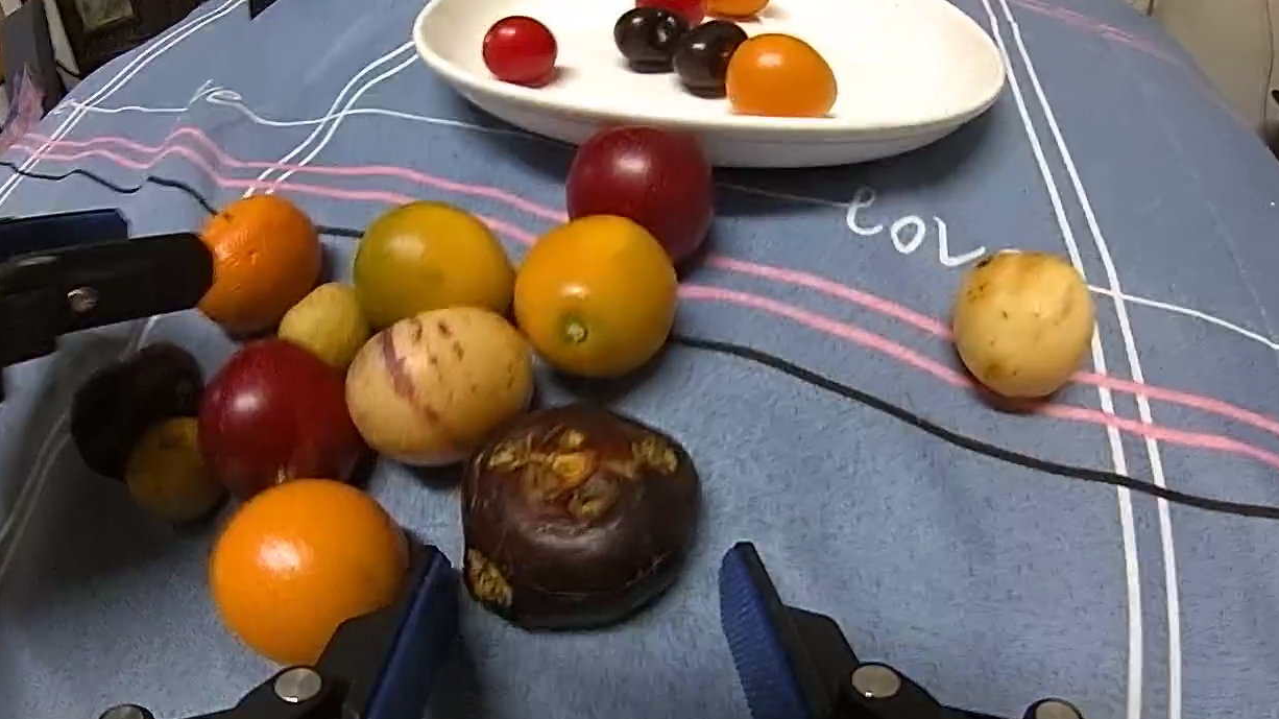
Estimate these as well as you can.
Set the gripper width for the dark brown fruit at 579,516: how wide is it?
1.7 in
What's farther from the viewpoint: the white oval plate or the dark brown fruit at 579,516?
the white oval plate
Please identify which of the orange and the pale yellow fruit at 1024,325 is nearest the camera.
the orange
